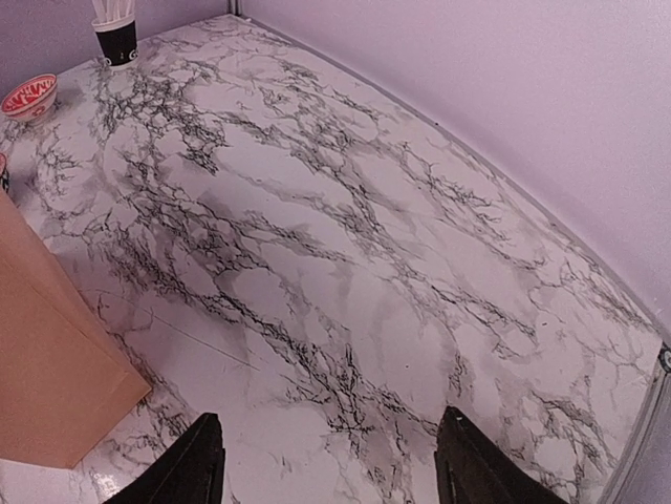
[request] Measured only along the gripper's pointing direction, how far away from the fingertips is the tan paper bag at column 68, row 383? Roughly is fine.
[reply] 2 inches
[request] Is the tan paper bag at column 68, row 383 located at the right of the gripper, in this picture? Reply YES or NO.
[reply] NO
